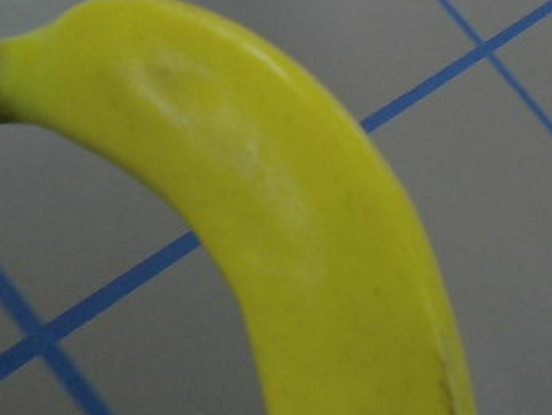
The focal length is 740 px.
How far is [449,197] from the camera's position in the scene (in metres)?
0.499

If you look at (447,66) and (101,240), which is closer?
(101,240)

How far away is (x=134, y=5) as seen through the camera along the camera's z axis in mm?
146

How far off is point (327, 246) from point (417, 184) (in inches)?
14.85

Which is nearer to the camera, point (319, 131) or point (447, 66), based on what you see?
point (319, 131)

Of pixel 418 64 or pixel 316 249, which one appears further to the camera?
pixel 418 64

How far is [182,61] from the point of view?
13.7cm

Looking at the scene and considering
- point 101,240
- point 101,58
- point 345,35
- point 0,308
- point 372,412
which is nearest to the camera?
point 372,412

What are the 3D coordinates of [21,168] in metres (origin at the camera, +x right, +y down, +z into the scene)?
(-0.131, -0.021, 0.394)

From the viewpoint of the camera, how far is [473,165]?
1.703 feet

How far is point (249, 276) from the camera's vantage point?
0.132 m

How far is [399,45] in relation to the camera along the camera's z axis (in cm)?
53.8

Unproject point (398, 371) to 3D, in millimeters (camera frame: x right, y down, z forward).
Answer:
(20, 27, 123)

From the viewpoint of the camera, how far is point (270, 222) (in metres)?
0.127

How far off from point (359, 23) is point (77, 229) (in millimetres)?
259

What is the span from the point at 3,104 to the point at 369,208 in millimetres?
83

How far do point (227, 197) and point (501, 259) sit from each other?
40.0cm

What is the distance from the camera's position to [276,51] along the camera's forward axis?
0.145m

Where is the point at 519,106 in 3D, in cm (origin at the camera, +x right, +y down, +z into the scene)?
(19.0, -7.9, 56.4)

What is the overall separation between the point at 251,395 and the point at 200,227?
27.2 centimetres

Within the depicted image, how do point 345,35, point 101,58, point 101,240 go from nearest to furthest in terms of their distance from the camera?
point 101,58, point 101,240, point 345,35

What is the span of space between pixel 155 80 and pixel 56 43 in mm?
27

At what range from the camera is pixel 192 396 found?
0.381 metres
